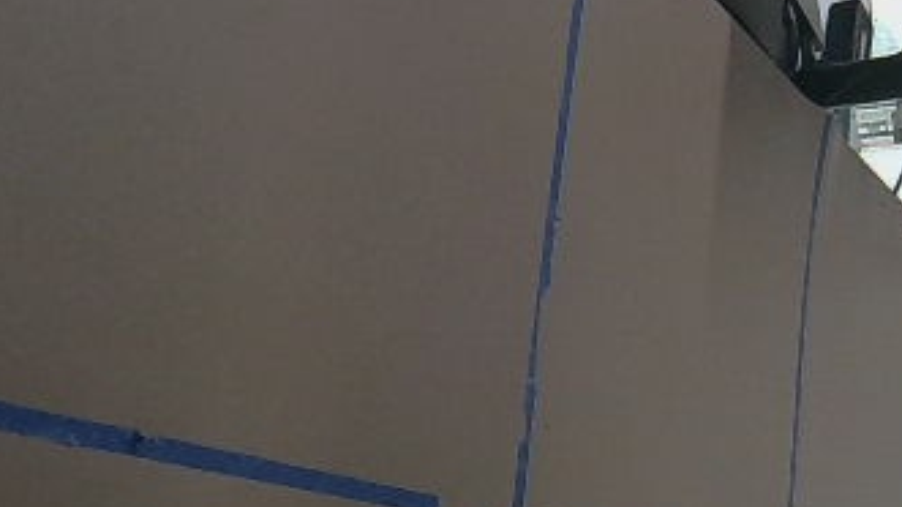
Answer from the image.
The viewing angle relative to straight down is 53 degrees.
